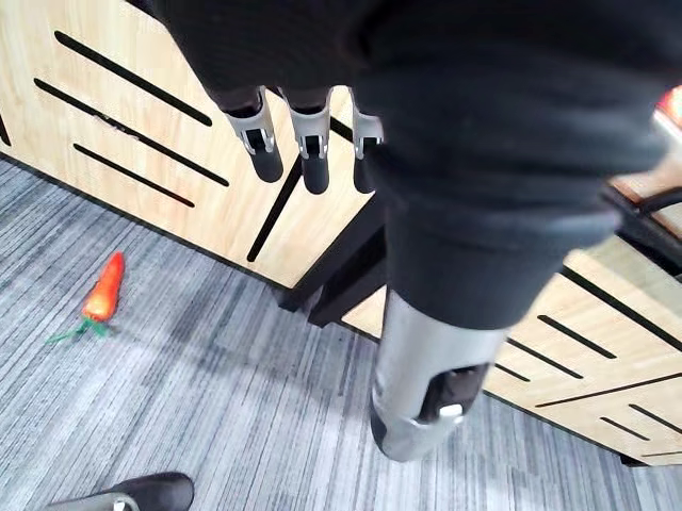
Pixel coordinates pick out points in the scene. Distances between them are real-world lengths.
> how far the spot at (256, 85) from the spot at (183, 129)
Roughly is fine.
Approximately 0.44m
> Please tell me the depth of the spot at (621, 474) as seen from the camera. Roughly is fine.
Approximately 1.11m
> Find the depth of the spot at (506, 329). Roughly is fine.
Approximately 0.07m
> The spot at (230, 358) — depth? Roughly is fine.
Approximately 0.68m
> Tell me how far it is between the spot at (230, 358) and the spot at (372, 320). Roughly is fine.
Approximately 0.32m
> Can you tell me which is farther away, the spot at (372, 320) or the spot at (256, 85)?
The spot at (372, 320)
